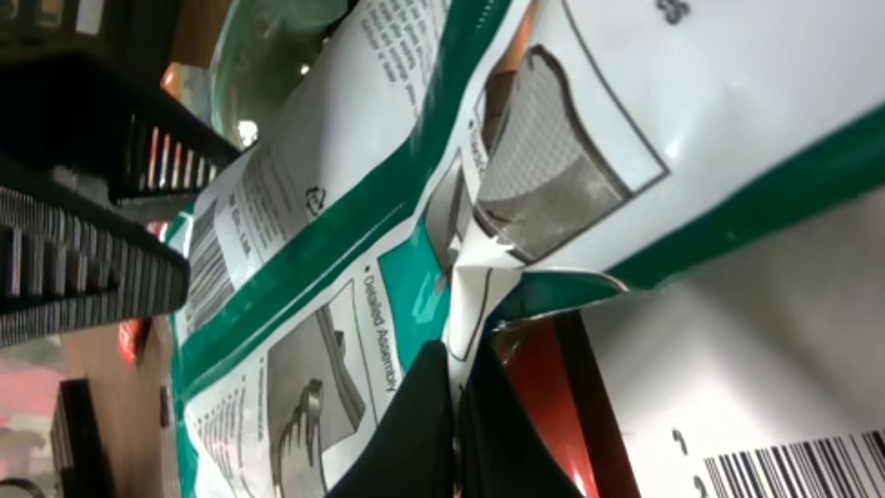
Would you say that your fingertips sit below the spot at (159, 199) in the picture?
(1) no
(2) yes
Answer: 2
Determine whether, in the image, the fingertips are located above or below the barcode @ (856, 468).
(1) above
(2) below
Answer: 1
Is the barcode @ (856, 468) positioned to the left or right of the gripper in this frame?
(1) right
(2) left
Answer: 1
